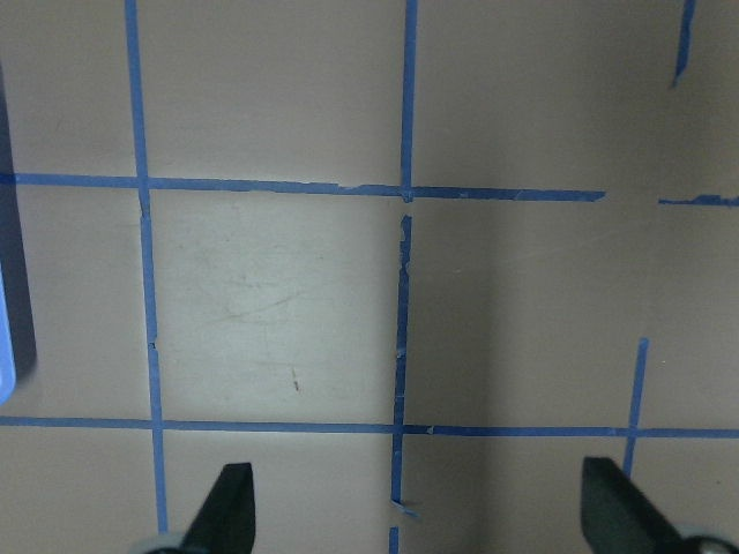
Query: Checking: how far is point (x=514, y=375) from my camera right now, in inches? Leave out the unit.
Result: 21.0
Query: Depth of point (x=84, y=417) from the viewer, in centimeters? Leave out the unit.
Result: 53.0
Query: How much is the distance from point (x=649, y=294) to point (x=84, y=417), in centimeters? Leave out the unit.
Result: 56.7
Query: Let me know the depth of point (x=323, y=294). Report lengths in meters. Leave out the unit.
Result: 0.510
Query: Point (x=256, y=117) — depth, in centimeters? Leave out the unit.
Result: 47.4
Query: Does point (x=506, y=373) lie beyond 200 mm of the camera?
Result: yes
